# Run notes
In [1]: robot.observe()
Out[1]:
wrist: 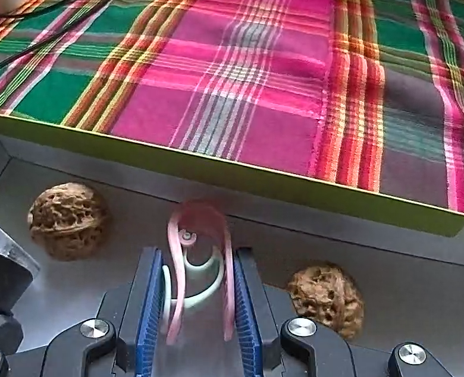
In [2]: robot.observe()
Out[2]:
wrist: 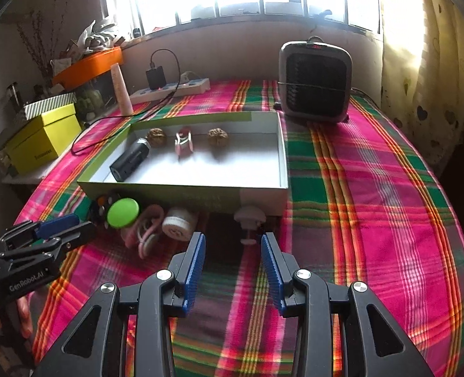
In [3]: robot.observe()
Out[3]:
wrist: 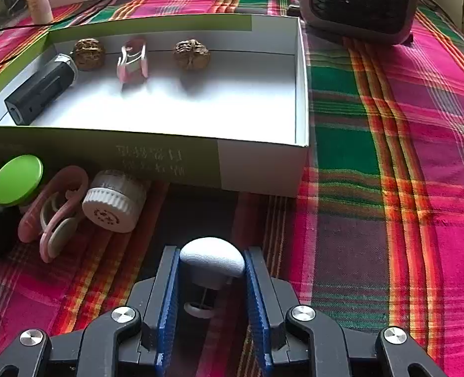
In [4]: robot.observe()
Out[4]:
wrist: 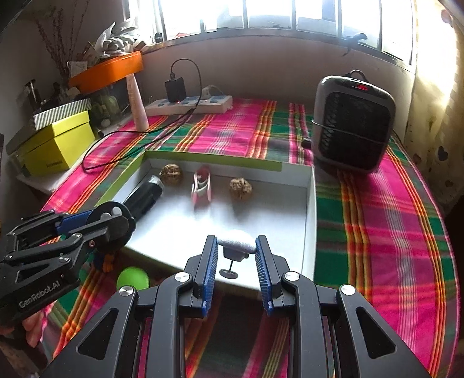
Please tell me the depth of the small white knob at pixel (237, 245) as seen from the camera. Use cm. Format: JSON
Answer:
{"result_cm": 10.7}
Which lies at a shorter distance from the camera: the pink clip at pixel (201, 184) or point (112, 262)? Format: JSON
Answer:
{"result": "point (112, 262)"}
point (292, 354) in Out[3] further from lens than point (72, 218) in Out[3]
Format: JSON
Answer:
{"result": false}
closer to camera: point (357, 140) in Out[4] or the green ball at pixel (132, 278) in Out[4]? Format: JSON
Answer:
{"result": "green ball at pixel (132, 278) in Out[4]"}
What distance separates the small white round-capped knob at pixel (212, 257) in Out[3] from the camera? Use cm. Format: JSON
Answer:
{"result_cm": 10.9}
